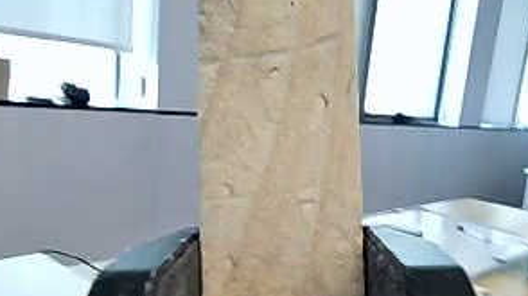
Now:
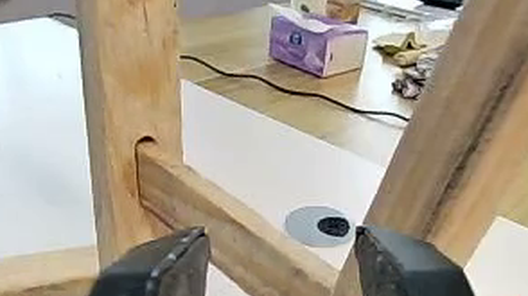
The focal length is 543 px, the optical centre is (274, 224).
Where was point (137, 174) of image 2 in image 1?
out of view
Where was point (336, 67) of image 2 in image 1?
out of view
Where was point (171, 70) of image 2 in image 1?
out of view
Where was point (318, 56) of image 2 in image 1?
out of view
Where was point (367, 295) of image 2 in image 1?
on the gripper
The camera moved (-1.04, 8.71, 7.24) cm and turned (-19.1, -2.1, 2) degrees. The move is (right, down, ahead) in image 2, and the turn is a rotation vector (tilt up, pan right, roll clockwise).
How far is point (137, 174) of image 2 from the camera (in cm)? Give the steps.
In image 1: out of view, so can't triangulate
Depth: about 25.0 cm
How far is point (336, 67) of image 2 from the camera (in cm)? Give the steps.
In image 1: out of view, so can't triangulate
Depth: about 82.2 cm
